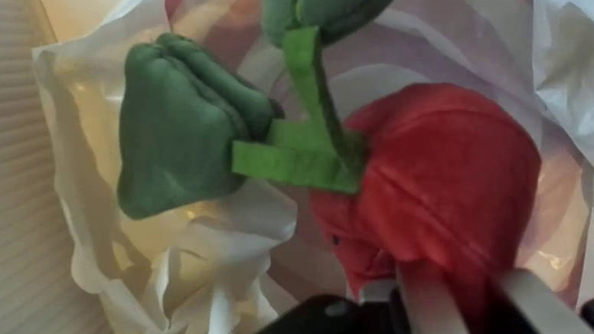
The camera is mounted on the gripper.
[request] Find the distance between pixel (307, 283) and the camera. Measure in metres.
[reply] Maybe 0.316 metres.
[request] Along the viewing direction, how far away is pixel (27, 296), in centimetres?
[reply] Around 24.4 centimetres.
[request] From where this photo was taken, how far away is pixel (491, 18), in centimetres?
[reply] Roughly 27.0 centimetres from the viewpoint.
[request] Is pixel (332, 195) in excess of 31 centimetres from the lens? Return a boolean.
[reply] false
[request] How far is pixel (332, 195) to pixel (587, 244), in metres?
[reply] Around 0.194 metres.
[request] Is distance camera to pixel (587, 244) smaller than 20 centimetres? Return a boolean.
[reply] false
